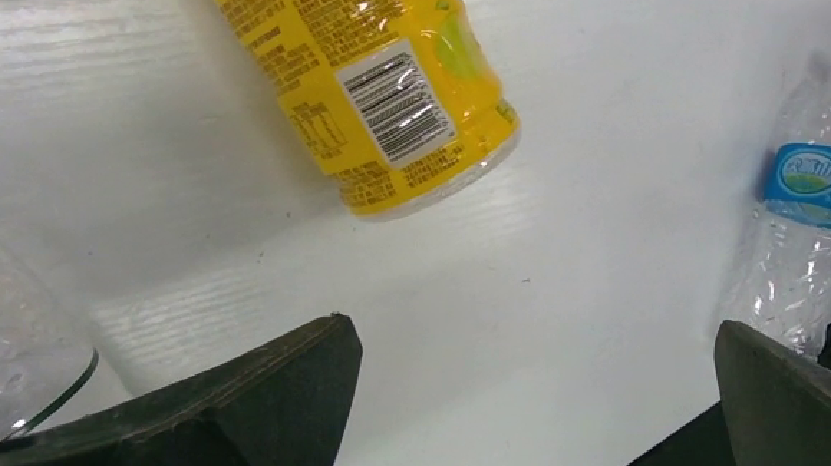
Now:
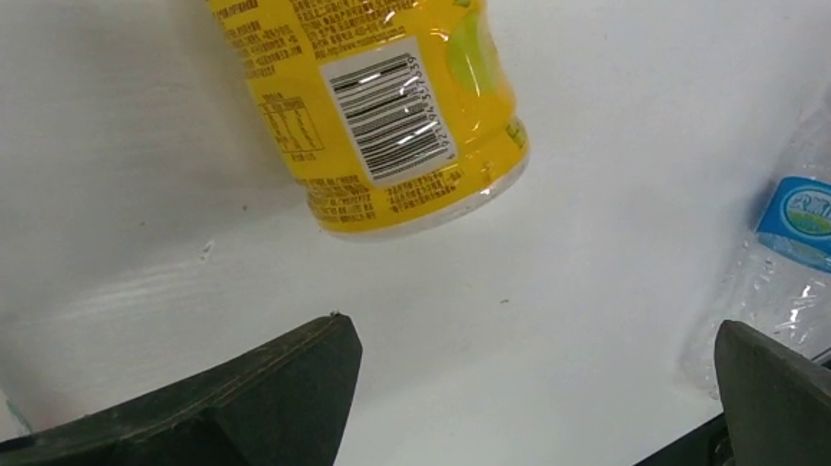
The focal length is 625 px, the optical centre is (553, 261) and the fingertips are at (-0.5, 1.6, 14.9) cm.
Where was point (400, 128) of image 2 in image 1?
[406, 115]
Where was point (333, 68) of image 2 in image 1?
[345, 72]
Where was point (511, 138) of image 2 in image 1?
[501, 115]
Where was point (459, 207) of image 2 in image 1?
[465, 177]
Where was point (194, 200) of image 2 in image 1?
[246, 211]
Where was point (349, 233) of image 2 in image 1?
[376, 213]
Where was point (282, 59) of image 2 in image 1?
[304, 72]
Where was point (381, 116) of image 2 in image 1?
[389, 107]
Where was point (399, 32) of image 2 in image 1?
[394, 36]
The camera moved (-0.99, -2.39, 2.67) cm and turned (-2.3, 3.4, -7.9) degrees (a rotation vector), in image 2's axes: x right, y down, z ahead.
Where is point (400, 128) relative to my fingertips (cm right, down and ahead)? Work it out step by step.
Match in image 1: (406, 115)
Lens distortion: small
Without the rotation = (406, 115) rotated by (2.3, -3.4, 7.9) degrees = (388, 64)
Parallax in y = 64 - 128 = -64 px
Pixels from centre = 64 - 261 = -197 px
Depth = (focal length · move down - pixels from centre · move ahead) / parallax = (625 · (-2.39) - (-197) · 2.67) / (-64) = (-1493.75 - (-525.99)) / (-64) = -967.76 / (-64) = 15.1 cm
Right of the camera = (x - centre x) · depth / focal length = (400 - 553) · 15.1 / 625 = -3.7 cm
Down from the camera = (y - centre y) · depth / focal length = (128 - 261) · 15.1 / 625 = -3.2 cm
Offset = (right, down, depth) - fingertips = (-3.7, -3.2, 15.1) - (-0.5, 1.6, 14.9) = (-3.2, -4.8, 0.2) cm
Between the fingers? no
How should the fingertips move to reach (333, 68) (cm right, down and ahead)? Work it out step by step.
Match in image 1: (345, 72)
Lens distortion: small
Without the rotation = (345, 72) rotated by (2.3, -3.4, 7.9) degrees = (331, 10)
Parallax in y = 10 - 68 = -58 px
Pixels from centre = 10 - 261 = -251 px
Depth = (focal length · move down - pixels from centre · move ahead) / parallax = (625 · (-2.39) - (-251) · 2.67) / (-58) = (-1493.75 - (-670.17)) / (-58) = -823.58 / (-58) = 14.2 cm
Right of the camera = (x - centre x) · depth / focal length = (333 - 553) · 14.2 / 625 = -5.0 cm
Down from the camera = (y - centre y) · depth / focal length = (68 - 261) · 14.2 / 625 = -4.4 cm
Offset = (right, down, depth) - fingertips = (-5.0, -4.4, 14.2) - (-0.5, 1.6, 14.9) = (-4.5, -6.0, -0.7) cm
Between the fingers? no
